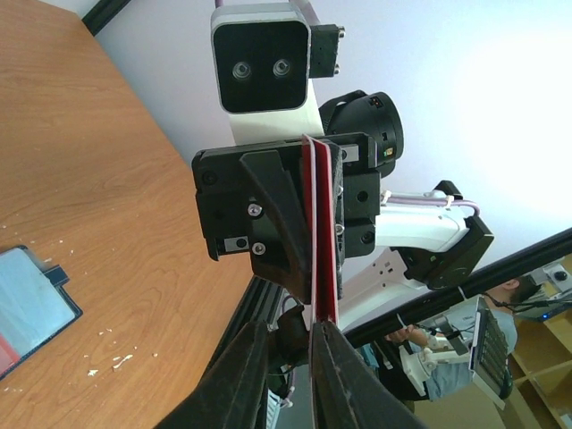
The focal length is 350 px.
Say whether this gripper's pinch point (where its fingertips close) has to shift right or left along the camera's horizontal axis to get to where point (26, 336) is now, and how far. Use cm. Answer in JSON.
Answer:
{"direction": "left", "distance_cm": 24.9}

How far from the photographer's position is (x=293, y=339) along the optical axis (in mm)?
580

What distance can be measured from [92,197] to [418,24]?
700 mm

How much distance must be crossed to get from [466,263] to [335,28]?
36.6cm

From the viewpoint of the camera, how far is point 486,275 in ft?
2.678

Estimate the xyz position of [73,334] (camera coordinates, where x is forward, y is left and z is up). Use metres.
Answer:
(0.388, 0.234, -0.133)

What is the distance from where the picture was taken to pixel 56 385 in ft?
1.136

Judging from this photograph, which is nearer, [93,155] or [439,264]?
[439,264]

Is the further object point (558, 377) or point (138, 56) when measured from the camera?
point (558, 377)

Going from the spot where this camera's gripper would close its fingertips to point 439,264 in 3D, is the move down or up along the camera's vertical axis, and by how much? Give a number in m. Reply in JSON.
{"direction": "down", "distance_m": 0.027}

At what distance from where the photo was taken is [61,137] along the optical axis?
1.739ft

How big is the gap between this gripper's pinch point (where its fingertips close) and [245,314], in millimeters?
632

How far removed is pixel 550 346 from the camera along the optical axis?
326.7 centimetres

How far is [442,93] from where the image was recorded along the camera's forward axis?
74.2 centimetres

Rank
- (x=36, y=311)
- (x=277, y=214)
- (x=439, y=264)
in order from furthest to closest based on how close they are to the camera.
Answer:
(x=439, y=264) → (x=36, y=311) → (x=277, y=214)

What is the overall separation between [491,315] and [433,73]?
573mm

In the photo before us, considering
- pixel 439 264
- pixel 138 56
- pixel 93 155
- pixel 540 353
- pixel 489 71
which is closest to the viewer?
pixel 439 264

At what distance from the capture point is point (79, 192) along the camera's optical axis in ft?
1.649

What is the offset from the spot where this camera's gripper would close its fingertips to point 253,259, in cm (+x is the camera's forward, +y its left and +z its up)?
(8.4, 1.7, 1.2)

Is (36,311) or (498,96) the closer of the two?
(36,311)

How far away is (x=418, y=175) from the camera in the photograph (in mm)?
799

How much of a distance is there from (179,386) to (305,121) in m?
0.432

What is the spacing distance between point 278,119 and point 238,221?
0.191ft

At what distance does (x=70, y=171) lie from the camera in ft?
1.668

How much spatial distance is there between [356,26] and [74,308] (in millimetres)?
724

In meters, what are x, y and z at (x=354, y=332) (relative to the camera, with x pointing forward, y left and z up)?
(0.938, -0.191, -0.313)

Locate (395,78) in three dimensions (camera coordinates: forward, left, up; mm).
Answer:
(749, -242, 296)
